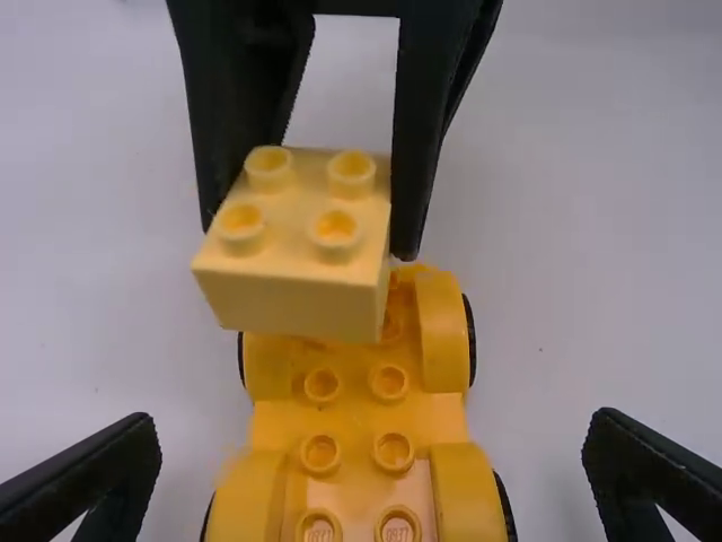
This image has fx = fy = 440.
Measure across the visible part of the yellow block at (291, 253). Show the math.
Physical size ~ 4.0 cm
Edge pixels: (284, 333), (302, 147)
Size in pixels = sqrt((302 - 284)**2 + (333 - 147)**2) = 187 px
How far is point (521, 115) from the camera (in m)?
0.223
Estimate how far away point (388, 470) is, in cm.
9.5
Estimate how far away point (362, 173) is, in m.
0.089
